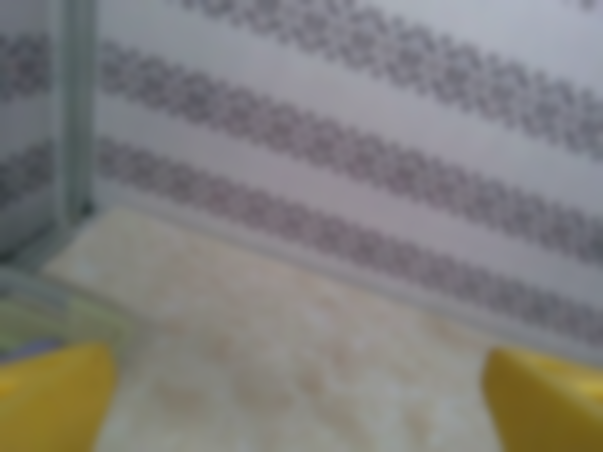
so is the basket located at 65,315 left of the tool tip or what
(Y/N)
Y
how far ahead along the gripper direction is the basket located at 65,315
about 19.5 centimeters
